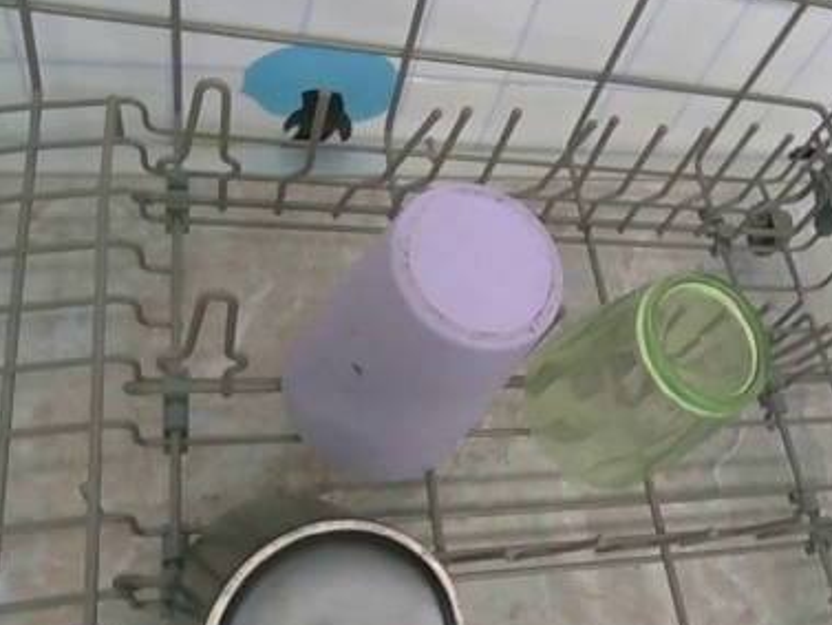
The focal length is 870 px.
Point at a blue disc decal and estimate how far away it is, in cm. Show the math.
Position in the image: (318, 80)
Edges: (243, 80), (391, 85)
Span in the image = √((391 - 243)² + (85 - 80)²) = 148 px
True span ≈ 8.4 cm
Distance from the camera = focal length × true span / span in the image = 870 × 8.4 / 148 = 49.4 cm
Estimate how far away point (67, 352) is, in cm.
40.3
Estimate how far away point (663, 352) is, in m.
0.340
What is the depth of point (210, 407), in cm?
41.3
